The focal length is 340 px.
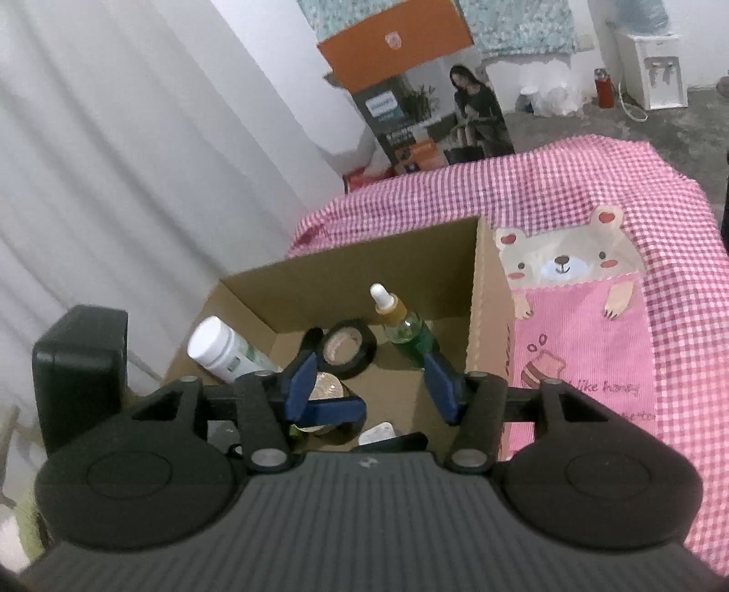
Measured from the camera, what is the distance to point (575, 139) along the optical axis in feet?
1.304

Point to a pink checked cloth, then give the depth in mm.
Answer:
(592, 191), 308 mm

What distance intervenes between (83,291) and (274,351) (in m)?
0.881

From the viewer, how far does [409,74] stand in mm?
918

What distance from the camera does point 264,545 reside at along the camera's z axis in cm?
3.5

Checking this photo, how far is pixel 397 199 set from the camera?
1.548 feet

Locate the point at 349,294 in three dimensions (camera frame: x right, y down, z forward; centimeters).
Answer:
(-1.9, 1.5, 33.3)

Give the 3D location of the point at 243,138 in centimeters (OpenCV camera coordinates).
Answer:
(-55.4, -61.9, 133.6)

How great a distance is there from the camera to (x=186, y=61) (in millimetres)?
1080

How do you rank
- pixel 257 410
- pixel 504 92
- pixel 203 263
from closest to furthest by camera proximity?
pixel 257 410 → pixel 203 263 → pixel 504 92

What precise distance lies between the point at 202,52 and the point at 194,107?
0.265 m

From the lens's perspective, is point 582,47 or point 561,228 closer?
point 561,228

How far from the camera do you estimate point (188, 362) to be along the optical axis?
328mm

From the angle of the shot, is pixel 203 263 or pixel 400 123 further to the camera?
pixel 203 263

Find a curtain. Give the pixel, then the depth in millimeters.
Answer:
(114, 160), 889 millimeters

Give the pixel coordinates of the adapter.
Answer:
[378,433]

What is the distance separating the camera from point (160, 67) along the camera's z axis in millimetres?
981

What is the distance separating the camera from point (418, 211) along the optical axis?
451 mm

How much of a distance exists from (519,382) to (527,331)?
48 millimetres

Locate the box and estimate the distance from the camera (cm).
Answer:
(483, 319), 17.8 cm

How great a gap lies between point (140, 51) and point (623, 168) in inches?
60.90
